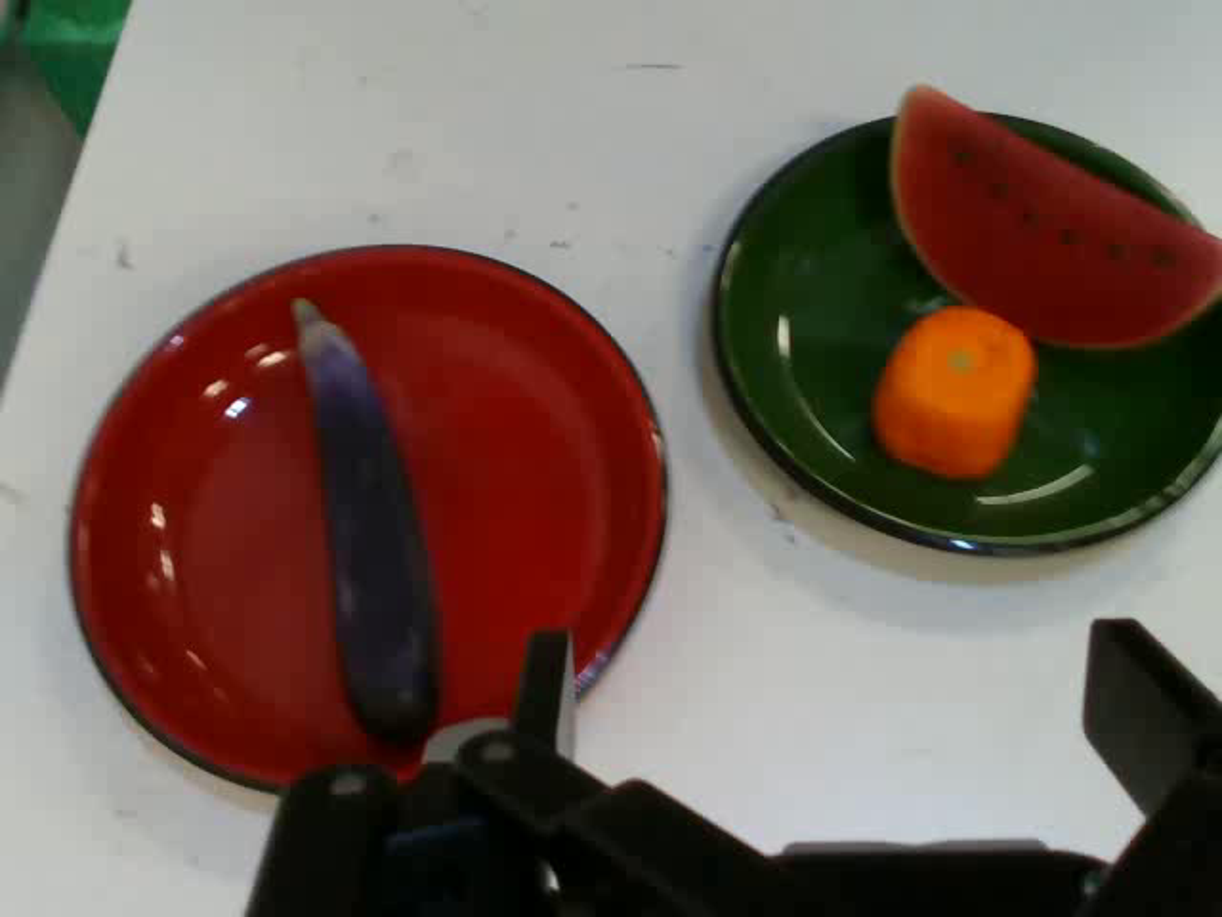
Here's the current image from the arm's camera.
Is the 70 mm finger gap too small to fit the eggplant? True or false?
false
the spot where the red plate near 520,409 is: what camera-relative move (left/right, up/down, forward/back) gets the eggplant near 375,535 there? In millimetres, please.
52 mm right; 52 mm up; 57 mm forward
